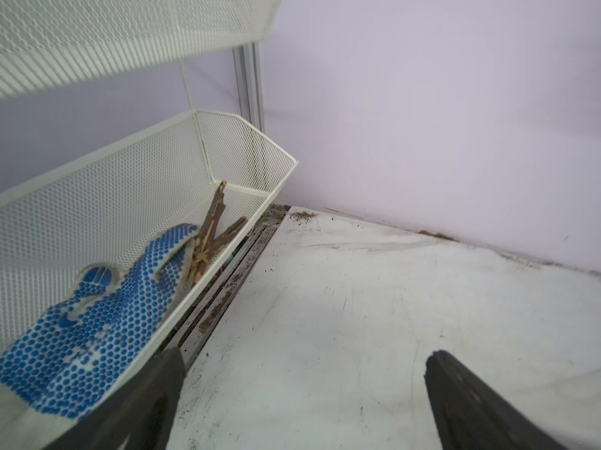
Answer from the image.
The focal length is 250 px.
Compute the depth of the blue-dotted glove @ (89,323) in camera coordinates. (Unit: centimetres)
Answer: 20.6 cm
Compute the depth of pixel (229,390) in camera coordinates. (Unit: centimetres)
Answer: 29.6 cm
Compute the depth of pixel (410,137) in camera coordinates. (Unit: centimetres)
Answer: 40.2 cm
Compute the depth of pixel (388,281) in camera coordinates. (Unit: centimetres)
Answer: 40.4 cm
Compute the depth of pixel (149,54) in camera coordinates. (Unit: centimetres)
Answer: 14.9 cm
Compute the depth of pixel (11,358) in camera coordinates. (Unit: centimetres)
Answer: 17.1 cm
